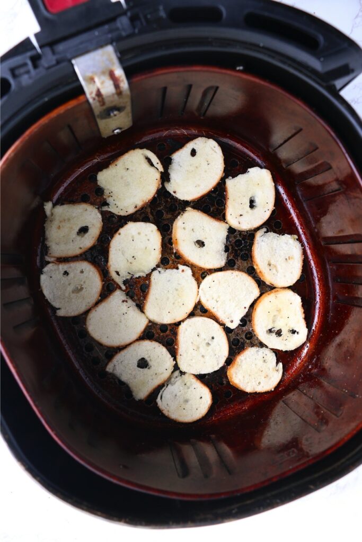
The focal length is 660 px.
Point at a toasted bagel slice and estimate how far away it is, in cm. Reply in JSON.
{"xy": [131, 181], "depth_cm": 42.9}
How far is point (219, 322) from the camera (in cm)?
44.7
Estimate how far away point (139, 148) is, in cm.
43.6
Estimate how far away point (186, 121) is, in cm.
43.7
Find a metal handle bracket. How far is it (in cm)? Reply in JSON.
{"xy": [105, 89], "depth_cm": 35.2}
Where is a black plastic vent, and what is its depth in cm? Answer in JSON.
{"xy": [281, 29], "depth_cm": 36.7}
